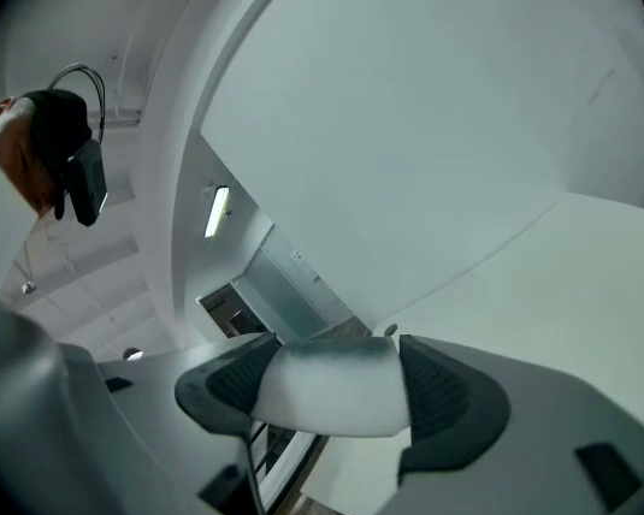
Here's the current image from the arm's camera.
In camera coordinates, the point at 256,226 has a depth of 3.5 metres.
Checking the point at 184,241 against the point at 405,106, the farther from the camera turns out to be the point at 184,241.
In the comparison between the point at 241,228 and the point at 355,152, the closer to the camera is the point at 355,152.
